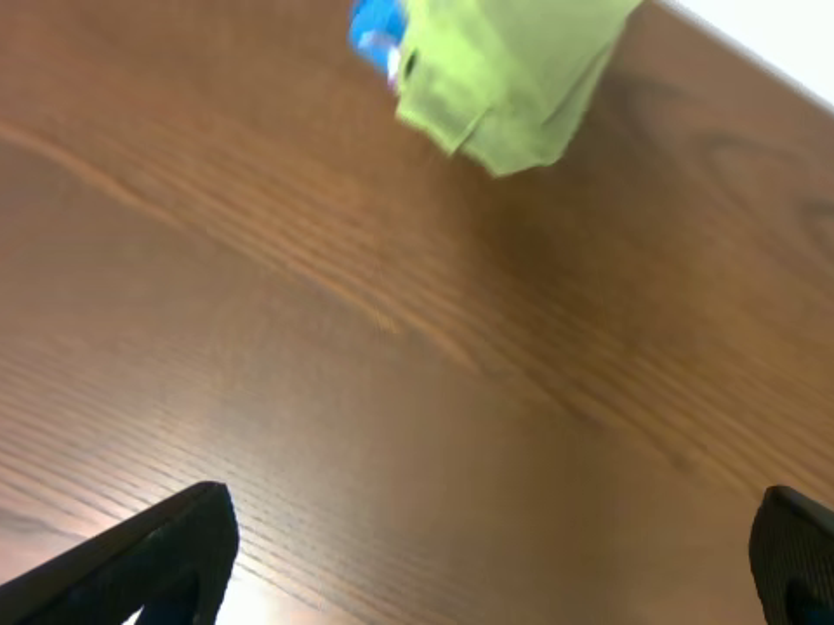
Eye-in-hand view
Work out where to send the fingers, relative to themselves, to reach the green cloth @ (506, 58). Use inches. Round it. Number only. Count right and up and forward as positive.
(0, 2, 12)

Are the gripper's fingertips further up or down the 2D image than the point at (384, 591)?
up

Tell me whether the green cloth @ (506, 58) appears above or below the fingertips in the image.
above

